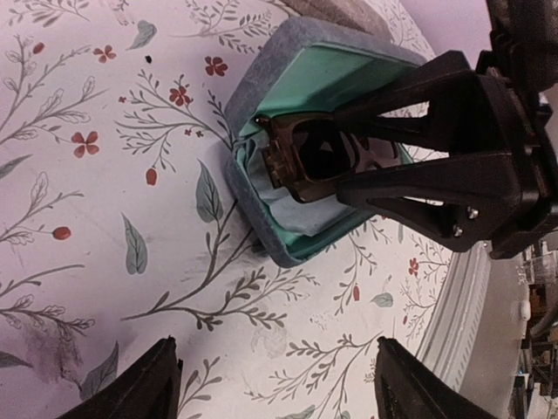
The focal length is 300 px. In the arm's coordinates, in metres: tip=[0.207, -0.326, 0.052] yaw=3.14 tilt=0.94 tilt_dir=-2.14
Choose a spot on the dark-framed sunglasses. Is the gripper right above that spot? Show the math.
Dark-framed sunglasses: pixel (316, 159)
Spot straight below the gripper: (218, 338)
Error right in the image ≈ 0.039 m
Error up in the image ≈ 0.092 m
Image right, in the arm's axes = (cos(yaw), sin(yaw)) = (cos(3.14), sin(3.14)) = (-1.000, 0.002)
Image up, in the arm's axes = (-sin(yaw), cos(yaw)) = (-0.002, -1.000)
Move = error right · image right + error up · image up = 0.039 · (-1.000, 0.002) + 0.092 · (-0.002, -1.000) = (-0.039, -0.092) m
Goal = tip + move = (0.207, -0.326) + (-0.039, -0.092) = (0.168, -0.418) m
Distance to move = √((-0.039)² + (-0.092)²) = 0.100 m
Lined up (within 0.02 m)? 0.100 ≥ 0.02, so no
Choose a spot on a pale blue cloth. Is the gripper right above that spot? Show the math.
Pale blue cloth: pixel (281, 208)
Spot straight below the gripper: (218, 338)
Error right in the image ≈ 0.025 m
Error up in the image ≈ 0.065 m
Image right, in the arm's axes = (cos(yaw), sin(yaw)) = (cos(3.14), sin(3.14)) = (-1.000, 0.002)
Image up, in the arm's axes = (-sin(yaw), cos(yaw)) = (-0.002, -1.000)
Move = error right · image right + error up · image up = 0.025 · (-1.000, 0.002) + 0.065 · (-0.002, -1.000) = (-0.025, -0.065) m
Goal = tip + move = (0.207, -0.326) + (-0.025, -0.065) = (0.182, -0.391) m
Distance to move = √((-0.025)² + (-0.065)²) = 0.070 m
Lined up (within 0.02 m)? 0.070 ≥ 0.02, so no
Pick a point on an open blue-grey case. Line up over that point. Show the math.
Open blue-grey case: pixel (261, 87)
Spot straight below the gripper: (218, 338)
Error right in the image ≈ -0.009 m (measured parallel to the ground, though from here the point appears right of the landing spot)
Error up in the image ≈ 0.104 m
Image right, in the arm's axes = (cos(yaw), sin(yaw)) = (cos(3.14), sin(3.14)) = (-1.000, 0.002)
Image up, in the arm's axes = (-sin(yaw), cos(yaw)) = (-0.002, -1.000)
Move = error right · image right + error up · image up = -0.009 · (-1.000, 0.002) + 0.104 · (-0.002, -1.000) = (0.009, -0.104) m
Goal = tip + move = (0.207, -0.326) + (0.009, -0.104) = (0.216, -0.430) m
Distance to move = √(0.009² + (-0.104)²) = 0.104 m
Lined up to begin with (within 0.02 m)? 0.104 ≥ 0.02, so no
